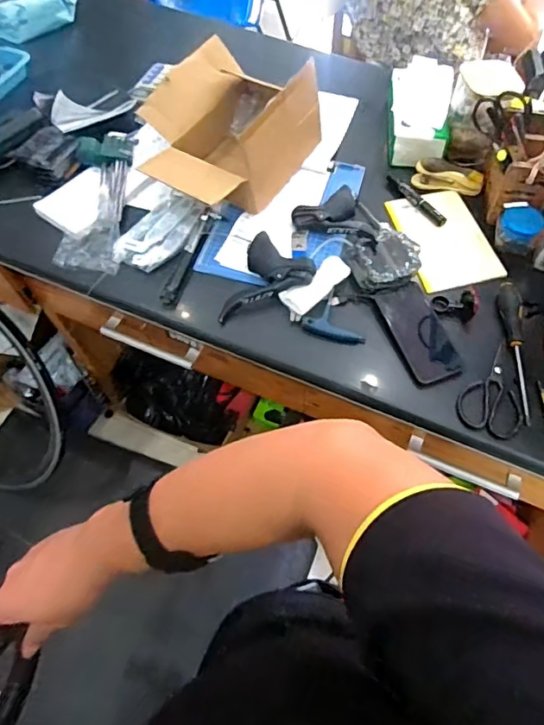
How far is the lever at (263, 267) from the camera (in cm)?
78.4
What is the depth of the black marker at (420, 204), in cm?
92.3
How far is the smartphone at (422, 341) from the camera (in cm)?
76.7
